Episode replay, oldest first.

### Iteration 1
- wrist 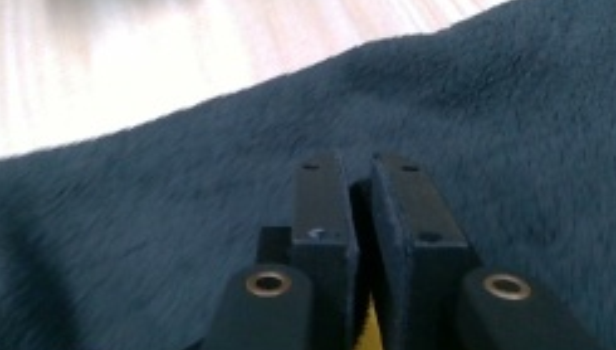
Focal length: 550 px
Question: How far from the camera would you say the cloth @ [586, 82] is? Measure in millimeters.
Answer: 150 millimetres.

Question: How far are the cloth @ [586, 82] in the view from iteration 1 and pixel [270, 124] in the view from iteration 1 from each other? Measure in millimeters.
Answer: 88 millimetres.


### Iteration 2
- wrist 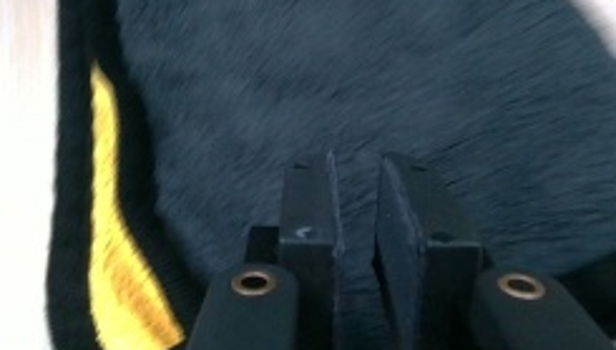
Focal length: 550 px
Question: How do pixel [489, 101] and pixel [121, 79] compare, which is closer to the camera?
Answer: Pixel [489, 101].

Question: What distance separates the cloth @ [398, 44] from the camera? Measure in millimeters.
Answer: 165 millimetres.

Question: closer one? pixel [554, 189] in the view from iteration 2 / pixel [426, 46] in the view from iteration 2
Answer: Pixel [554, 189] in the view from iteration 2.

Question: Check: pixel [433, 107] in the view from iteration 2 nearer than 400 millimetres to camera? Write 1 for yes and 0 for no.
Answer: 1

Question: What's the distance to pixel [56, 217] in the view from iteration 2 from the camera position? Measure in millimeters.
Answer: 154 millimetres.

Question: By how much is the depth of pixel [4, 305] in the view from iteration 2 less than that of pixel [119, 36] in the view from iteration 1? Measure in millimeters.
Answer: 32 millimetres.

